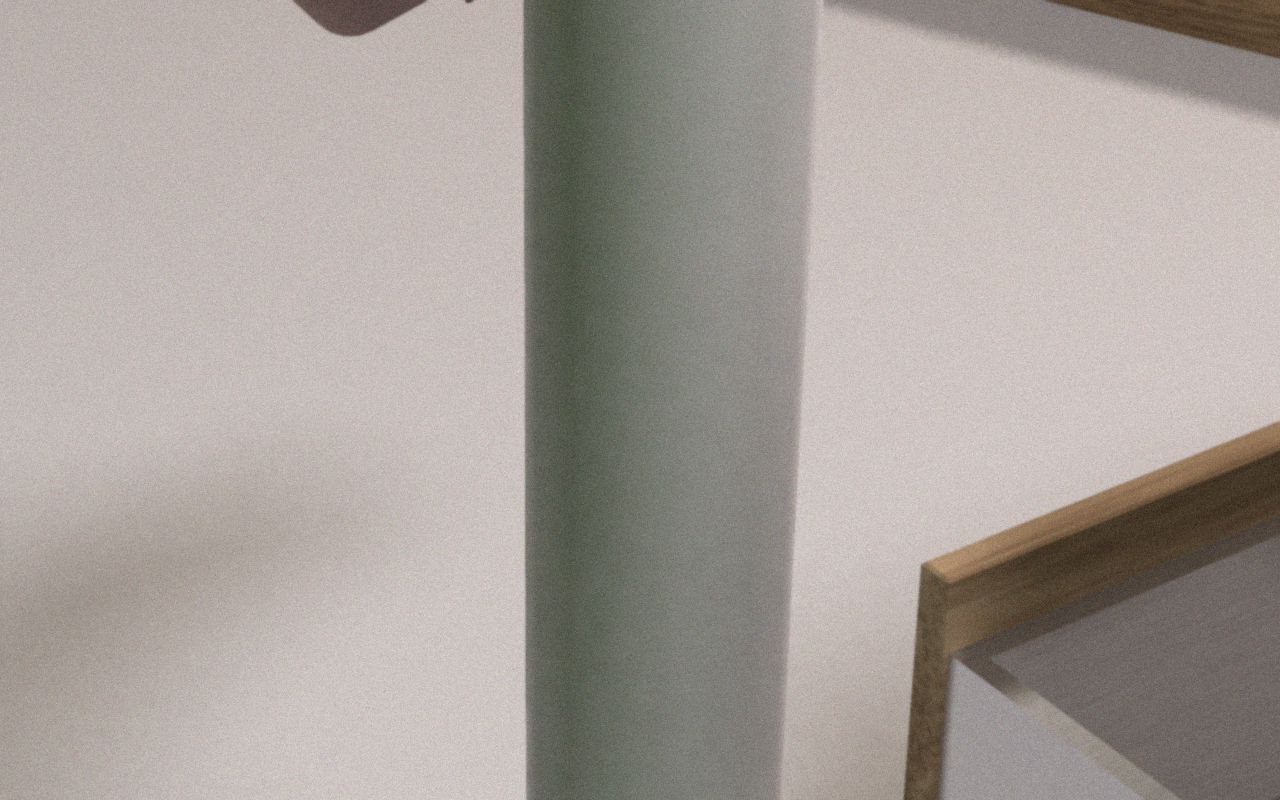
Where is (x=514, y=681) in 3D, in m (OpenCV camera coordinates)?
(-0.043, 0.097, 1.049)

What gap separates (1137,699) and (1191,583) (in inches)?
1.52

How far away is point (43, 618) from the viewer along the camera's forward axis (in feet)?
3.536

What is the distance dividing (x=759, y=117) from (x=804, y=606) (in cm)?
57.3

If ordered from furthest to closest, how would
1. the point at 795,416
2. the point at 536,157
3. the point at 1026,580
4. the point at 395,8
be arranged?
the point at 1026,580 → the point at 395,8 → the point at 795,416 → the point at 536,157

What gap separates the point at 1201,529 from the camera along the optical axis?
0.894 m

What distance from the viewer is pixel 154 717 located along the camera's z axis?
3.374 ft

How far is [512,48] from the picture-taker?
151.1cm

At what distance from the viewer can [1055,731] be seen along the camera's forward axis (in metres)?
0.818

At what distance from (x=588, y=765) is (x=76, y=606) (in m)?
0.512

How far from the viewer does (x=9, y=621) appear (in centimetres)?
107.6

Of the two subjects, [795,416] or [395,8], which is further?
[395,8]

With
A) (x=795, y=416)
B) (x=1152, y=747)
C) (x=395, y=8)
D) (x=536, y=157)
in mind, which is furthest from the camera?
(x=1152, y=747)

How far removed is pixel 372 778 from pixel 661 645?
43.0 cm

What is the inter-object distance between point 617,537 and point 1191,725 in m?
0.391

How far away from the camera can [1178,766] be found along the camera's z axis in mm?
926

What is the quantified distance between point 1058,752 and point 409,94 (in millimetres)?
723

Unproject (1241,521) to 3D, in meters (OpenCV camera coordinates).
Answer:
(0.179, 0.036, 0.904)

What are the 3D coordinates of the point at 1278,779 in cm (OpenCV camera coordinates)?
(20.2, 12.0, 96.2)

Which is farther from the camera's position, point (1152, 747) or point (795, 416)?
point (1152, 747)

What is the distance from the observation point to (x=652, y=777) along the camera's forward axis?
1.989 ft

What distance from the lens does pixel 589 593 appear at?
0.587 m
